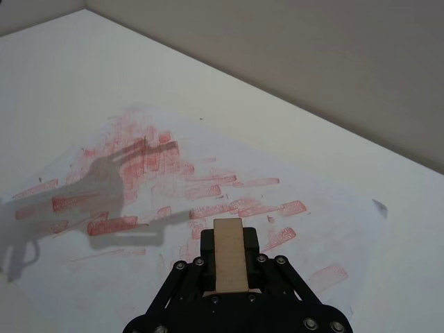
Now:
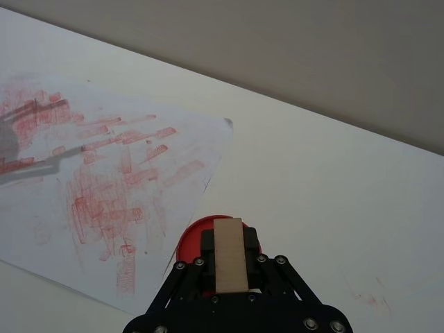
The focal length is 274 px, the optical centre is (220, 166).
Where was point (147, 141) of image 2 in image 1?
[268, 218]
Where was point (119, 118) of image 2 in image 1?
[234, 177]
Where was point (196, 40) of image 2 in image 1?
[341, 86]
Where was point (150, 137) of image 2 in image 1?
[273, 211]
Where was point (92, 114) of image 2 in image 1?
[204, 166]
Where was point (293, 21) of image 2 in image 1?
out of view
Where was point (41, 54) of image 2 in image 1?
[156, 81]
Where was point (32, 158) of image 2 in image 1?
[135, 218]
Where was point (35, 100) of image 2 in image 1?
[144, 138]
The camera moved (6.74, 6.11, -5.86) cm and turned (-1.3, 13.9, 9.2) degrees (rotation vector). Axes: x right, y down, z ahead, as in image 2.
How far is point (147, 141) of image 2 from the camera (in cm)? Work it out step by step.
Same point in image 1: (268, 218)
Lens distortion: small
With the camera's turn undone = (268, 218) rotated by (1.3, -13.9, -9.2) degrees = (208, 208)
Shift in y = 208 − 141 = 67 px
Pixels from centre = 208 − 166 = 42 px
Depth = (focal length × move down − pixels from centre × move ahead) ÷ shift = (274 × 6.11 − 42 × (-5.86)) ÷ 67 = (1674.14 − (-246.12)) ÷ 67 = 1920.26 ÷ 67 = 28.7 cm
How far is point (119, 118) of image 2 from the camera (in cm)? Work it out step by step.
Same point in image 1: (234, 177)
Lens distortion: small
With the camera's turn undone = (234, 177) rotated by (1.3, -13.9, -9.2) degrees = (168, 174)
Shift in y = 174 − 118 = 56 px
Pixels from centre = 174 − 166 = 8 px
Depth = (focal length × move down − pixels from centre × move ahead) ÷ shift = (274 × 6.11 − 8 × (-5.86)) ÷ 56 = (1674.14 − (-46.88)) ÷ 56 = 1721.02 ÷ 56 = 30.7 cm
